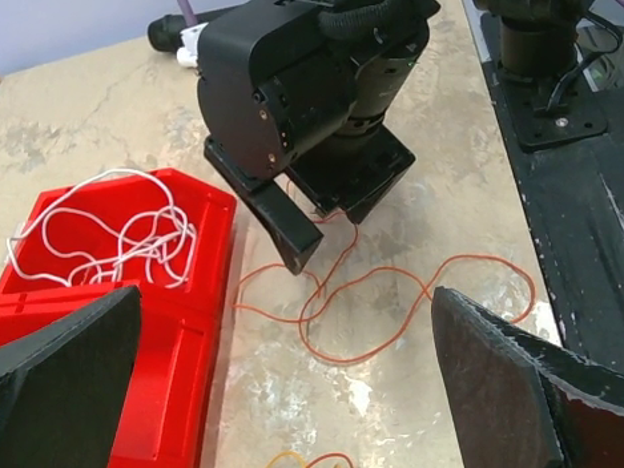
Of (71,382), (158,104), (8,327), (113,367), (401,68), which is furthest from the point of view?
(158,104)

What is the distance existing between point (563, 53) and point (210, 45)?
357mm

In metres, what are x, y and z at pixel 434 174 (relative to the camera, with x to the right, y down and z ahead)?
(0.109, -0.053, 0.461)

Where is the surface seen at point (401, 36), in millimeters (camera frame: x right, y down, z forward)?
(43, -95, 247)

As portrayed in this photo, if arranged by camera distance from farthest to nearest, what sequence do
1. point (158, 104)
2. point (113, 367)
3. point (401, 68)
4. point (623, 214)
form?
point (158, 104) → point (623, 214) → point (401, 68) → point (113, 367)

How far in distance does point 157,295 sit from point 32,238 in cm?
15.4

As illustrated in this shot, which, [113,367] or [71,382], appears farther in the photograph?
[113,367]

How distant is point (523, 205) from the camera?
1.369 feet

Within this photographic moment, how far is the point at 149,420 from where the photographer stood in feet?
1.326

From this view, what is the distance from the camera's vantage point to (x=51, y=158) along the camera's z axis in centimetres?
65.1

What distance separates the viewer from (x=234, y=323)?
43.4cm

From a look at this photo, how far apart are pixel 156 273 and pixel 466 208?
0.928 ft

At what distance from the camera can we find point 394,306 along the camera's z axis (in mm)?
402

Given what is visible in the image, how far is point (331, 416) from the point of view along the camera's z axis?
36.9 cm

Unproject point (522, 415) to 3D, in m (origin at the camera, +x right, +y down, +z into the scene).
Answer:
(0.036, 0.031, 0.089)

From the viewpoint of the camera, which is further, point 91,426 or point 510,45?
point 510,45

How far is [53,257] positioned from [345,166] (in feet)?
0.975

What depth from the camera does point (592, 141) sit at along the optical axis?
0.424 metres

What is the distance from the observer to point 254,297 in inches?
17.45

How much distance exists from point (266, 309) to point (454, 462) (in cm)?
18.3

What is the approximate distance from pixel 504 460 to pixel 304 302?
333 millimetres

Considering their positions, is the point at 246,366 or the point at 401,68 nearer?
the point at 401,68

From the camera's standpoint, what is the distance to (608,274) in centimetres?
36.2
